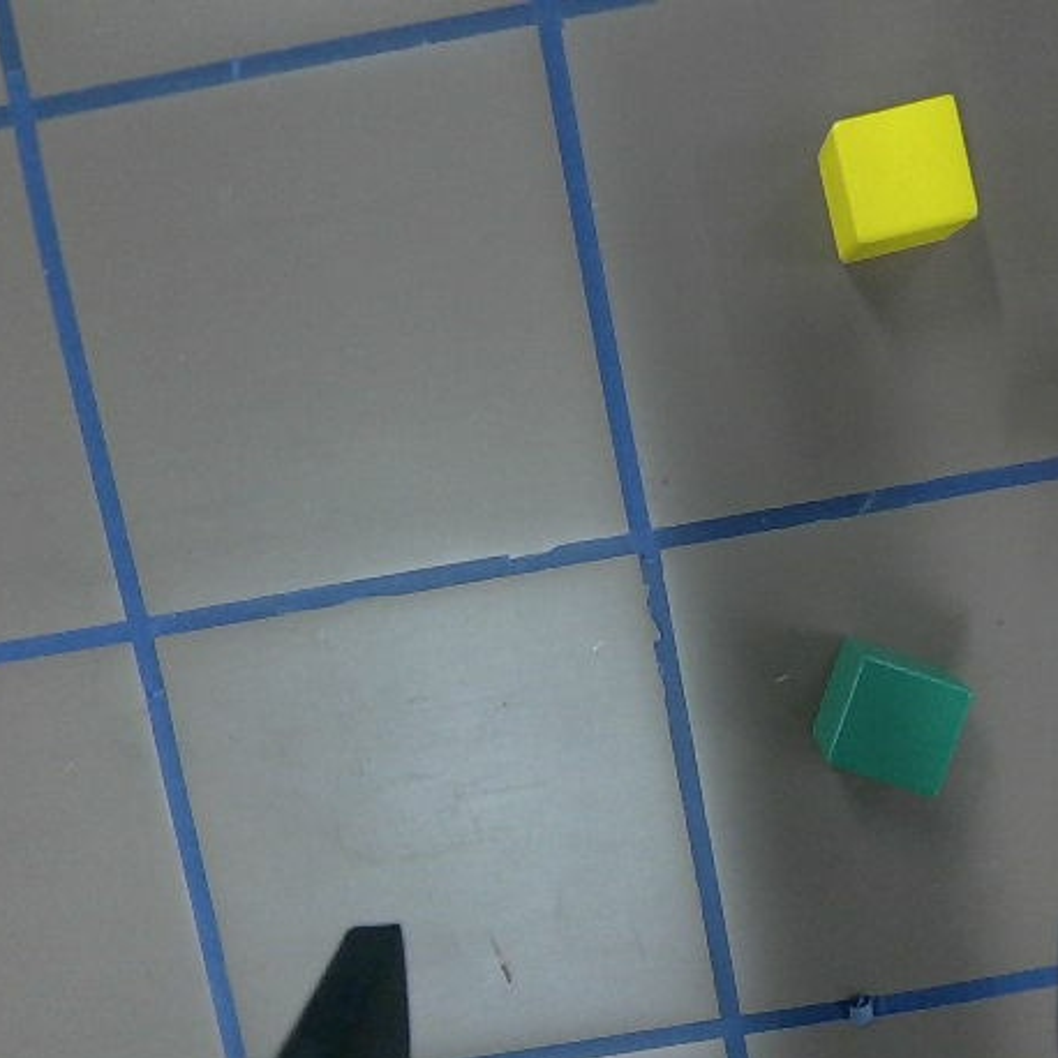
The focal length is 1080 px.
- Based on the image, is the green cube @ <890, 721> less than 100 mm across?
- Yes
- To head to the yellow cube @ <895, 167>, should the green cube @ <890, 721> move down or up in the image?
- Up
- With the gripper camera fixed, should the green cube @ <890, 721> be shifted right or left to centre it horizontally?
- Left
